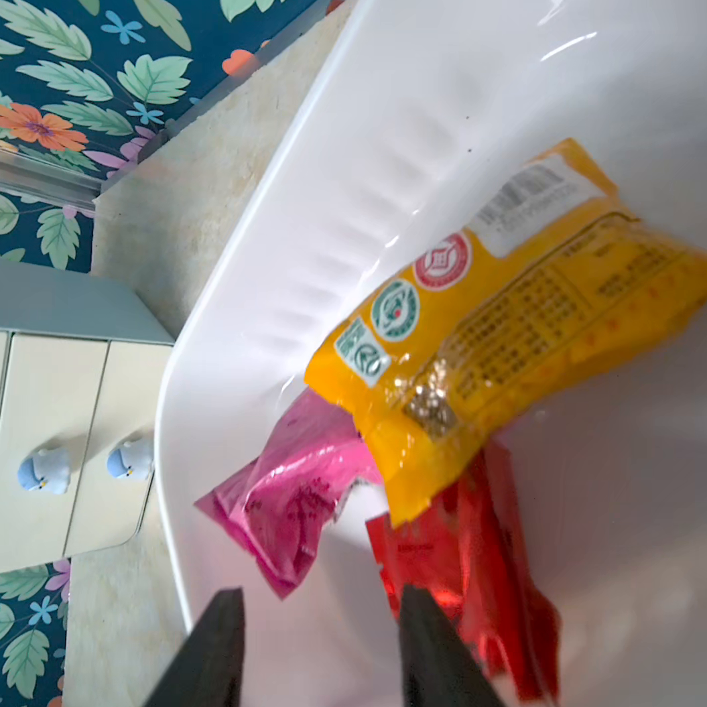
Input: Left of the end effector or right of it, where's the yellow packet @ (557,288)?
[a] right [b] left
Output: [a]
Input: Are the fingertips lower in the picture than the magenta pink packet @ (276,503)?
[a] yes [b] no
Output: [a]
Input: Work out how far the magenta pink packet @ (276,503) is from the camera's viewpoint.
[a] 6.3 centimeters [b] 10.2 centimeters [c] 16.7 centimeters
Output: [c]
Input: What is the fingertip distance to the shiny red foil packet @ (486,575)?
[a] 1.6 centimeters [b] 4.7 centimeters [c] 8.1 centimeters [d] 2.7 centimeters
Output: [b]
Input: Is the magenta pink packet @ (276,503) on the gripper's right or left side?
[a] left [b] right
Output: [a]
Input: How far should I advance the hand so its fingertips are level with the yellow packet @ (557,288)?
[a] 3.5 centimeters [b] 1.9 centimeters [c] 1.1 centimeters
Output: [a]
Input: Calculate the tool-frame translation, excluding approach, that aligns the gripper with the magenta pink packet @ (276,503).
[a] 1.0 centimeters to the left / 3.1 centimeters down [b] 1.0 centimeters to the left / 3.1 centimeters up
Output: [a]
